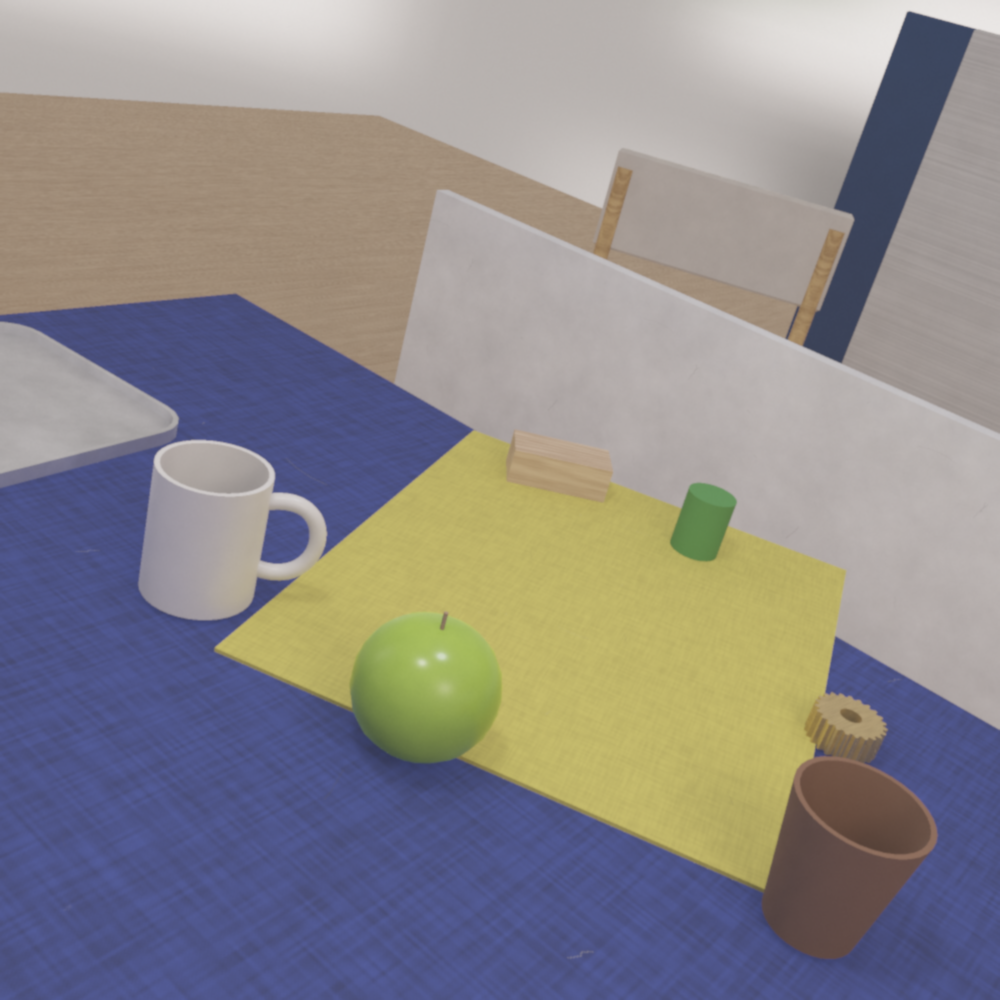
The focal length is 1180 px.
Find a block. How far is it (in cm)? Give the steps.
Position in the image: (558, 466)
Edges: (508, 454), (611, 477)
Size in the image = sqrt((611 - 508)^2 + (477 - 454)^2) = 106 px
Real size: about 8.7 cm
Depth = focal length * real size / size in the image = 1180 * 8.7 / 106 = 96.8 cm
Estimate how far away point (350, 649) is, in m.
0.704
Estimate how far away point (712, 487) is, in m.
0.933
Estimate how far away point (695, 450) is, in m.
1.256
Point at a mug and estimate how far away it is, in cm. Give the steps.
Position in the image: (215, 530)
Edges: (146, 522), (324, 545)
Size in the image = sqrt((324 - 146)^2 + (545 - 522)^2) = 179 px
Real size: about 10.4 cm
Depth = focal length * real size / size in the image = 1180 * 10.4 / 179 = 68.6 cm
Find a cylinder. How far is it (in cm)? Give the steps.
Position in the image: (703, 522)
Edges: (690, 558), (716, 486)
Size in the image = sqrt((716 - 690)^2 + (558 - 486)^2) = 77 px
Real size: about 6.1 cm
Depth = focal length * real size / size in the image = 1180 * 6.1 / 77 = 93.5 cm
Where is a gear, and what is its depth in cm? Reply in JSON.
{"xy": [845, 728], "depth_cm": 72.4}
